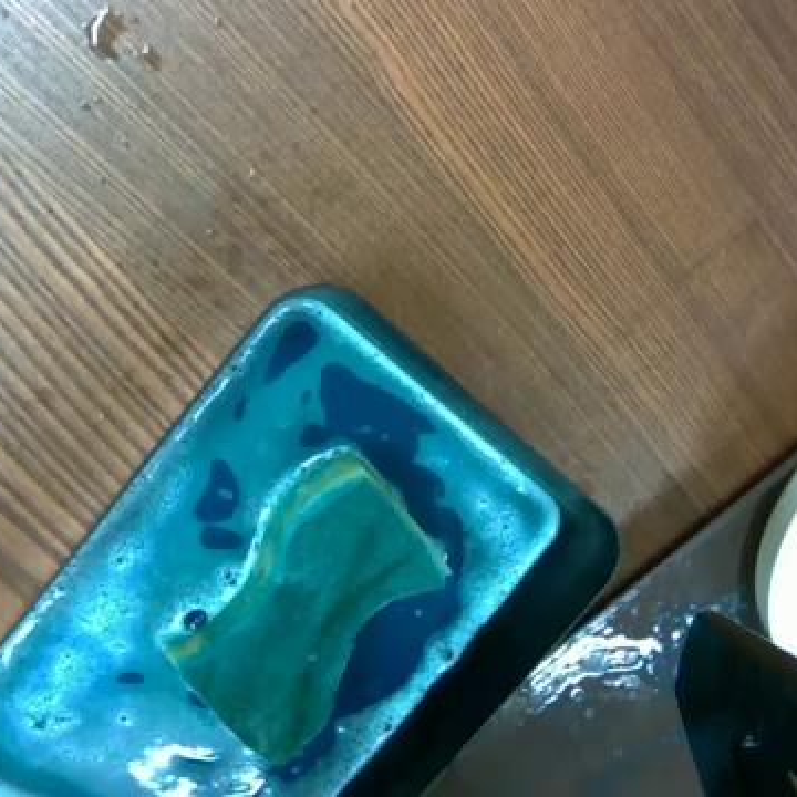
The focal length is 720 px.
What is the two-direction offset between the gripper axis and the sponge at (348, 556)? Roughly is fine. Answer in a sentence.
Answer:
The gripper should go 11 millimeters to the right and 116 millimeters down.
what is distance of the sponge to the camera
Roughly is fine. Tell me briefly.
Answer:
Roughly 297 millimeters.
